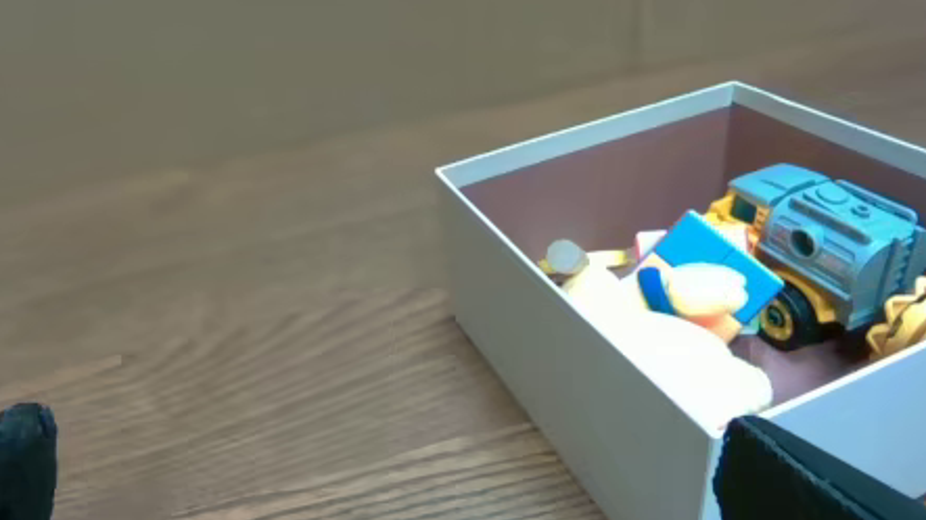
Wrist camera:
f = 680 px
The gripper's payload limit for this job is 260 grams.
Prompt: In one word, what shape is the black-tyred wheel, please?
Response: Round

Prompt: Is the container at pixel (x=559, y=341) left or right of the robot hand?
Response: right

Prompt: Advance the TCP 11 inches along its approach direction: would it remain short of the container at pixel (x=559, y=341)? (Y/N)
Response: N

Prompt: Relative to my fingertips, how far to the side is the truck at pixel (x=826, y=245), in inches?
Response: right: 7.3

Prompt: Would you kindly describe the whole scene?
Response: An open box with pale outer sides and a mauve interior sits on a wood-grain surface. Inside are a blue and yellow toy truck, a soft-looking white object, a flat bright blue piece and some other small items. Dark gripper tips show at the lower edges of the photo.

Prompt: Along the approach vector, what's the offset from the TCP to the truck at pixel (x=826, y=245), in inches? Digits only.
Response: 7.1

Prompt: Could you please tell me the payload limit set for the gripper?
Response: The gripper's payload limit is 260 grams.

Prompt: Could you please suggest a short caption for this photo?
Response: Toy truck and other items in a box

